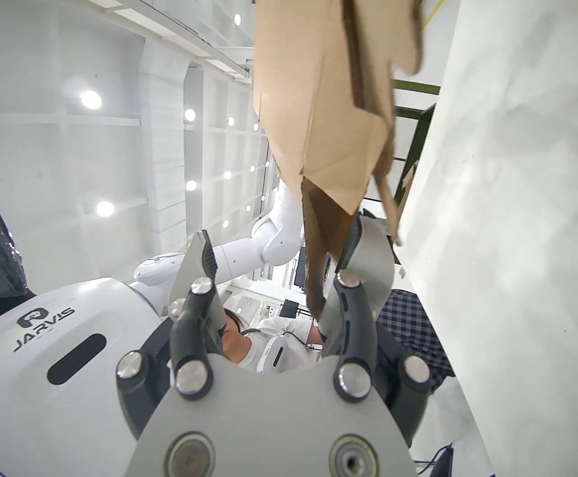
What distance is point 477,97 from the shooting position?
0.296m

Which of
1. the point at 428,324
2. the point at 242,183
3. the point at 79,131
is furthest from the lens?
the point at 242,183

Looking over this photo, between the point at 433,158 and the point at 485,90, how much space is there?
15.7cm

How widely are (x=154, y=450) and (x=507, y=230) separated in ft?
1.045

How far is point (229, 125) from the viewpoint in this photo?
215.50 inches

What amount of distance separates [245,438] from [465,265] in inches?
13.10

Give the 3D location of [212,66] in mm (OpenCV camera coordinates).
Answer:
(-1539, -3537, 4665)

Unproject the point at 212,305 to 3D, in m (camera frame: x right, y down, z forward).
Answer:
(-0.028, 0.032, 0.087)

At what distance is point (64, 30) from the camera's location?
8.630ft

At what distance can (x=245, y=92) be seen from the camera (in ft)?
18.765

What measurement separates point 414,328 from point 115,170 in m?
4.804

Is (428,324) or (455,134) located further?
(428,324)

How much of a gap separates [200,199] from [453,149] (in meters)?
5.200

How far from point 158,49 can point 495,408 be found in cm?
549.2

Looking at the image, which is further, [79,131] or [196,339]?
[79,131]

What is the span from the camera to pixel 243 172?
20.508 feet

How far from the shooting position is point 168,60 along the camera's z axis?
3.977m

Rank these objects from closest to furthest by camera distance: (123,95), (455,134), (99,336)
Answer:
1. (99,336)
2. (455,134)
3. (123,95)

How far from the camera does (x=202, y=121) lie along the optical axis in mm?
4717

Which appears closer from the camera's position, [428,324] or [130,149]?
[428,324]

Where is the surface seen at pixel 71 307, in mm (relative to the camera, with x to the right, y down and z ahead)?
(-278, 108, 266)

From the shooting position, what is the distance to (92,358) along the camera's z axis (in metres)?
0.243

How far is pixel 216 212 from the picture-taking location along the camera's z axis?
5.597 metres
